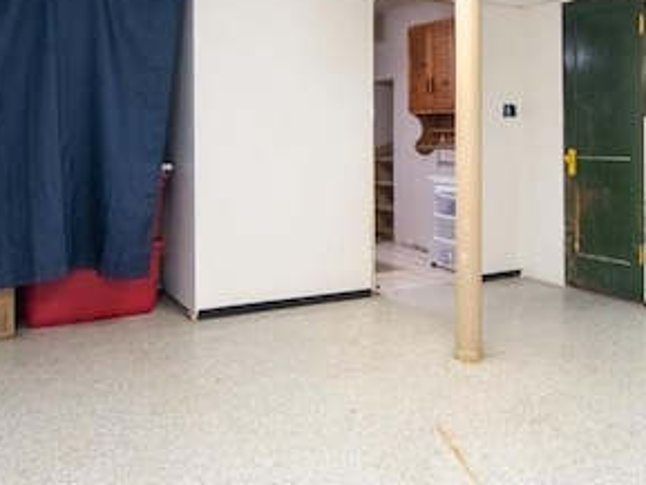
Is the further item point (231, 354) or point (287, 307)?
point (287, 307)

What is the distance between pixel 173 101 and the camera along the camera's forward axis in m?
5.41

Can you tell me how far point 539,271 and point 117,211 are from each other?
11.5 ft

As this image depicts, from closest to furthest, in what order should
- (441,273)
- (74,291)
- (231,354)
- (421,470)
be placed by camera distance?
(421,470), (231,354), (74,291), (441,273)

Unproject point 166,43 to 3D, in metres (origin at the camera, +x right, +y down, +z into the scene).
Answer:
(-1.05, -1.39, 4.90)

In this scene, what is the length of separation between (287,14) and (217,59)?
0.63 m

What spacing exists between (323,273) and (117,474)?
110 inches

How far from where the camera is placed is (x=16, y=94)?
4.64 meters

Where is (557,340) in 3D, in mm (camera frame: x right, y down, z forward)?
(1484, 621, 4256)

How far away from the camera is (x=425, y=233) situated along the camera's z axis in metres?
7.90

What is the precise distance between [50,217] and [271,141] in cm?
150

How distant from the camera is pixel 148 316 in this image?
5.31 metres

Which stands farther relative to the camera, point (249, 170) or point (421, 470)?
point (249, 170)

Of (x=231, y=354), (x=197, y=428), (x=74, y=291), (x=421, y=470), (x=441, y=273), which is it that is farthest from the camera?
(x=441, y=273)

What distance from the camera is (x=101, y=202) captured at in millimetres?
4988

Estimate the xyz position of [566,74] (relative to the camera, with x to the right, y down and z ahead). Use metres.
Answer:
(2.07, -1.42, 5.49)

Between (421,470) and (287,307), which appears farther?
(287,307)

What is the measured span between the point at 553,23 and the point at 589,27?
0.44m

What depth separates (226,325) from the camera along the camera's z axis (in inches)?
198

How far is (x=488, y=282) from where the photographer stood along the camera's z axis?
602 cm

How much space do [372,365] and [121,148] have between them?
227cm

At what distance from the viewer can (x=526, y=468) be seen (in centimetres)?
265

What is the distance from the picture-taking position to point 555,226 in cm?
582
